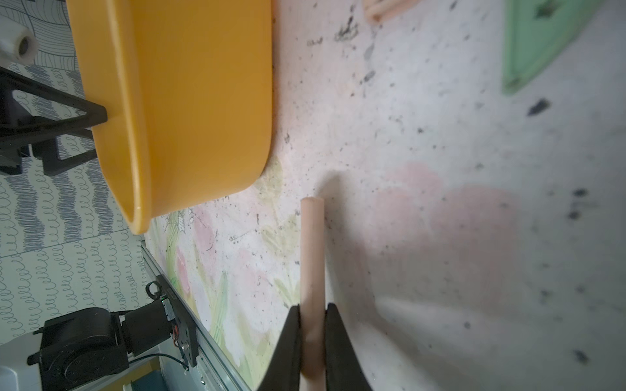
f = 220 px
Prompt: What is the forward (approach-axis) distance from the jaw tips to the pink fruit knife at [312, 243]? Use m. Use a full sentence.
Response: The forward offset of the pink fruit knife at [312, 243] from the gripper's fingertips along the approach axis is 0.007 m.

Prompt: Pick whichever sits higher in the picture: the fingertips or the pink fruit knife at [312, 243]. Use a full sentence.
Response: The pink fruit knife at [312, 243] is higher in the picture.

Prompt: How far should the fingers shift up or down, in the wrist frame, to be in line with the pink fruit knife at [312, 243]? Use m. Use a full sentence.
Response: The up/down offset of the pink fruit knife at [312, 243] from the tool axis, in the gripper frame, is 0.032 m up.

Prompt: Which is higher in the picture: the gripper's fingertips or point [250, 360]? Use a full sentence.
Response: In the picture, the gripper's fingertips appear higher than point [250, 360].

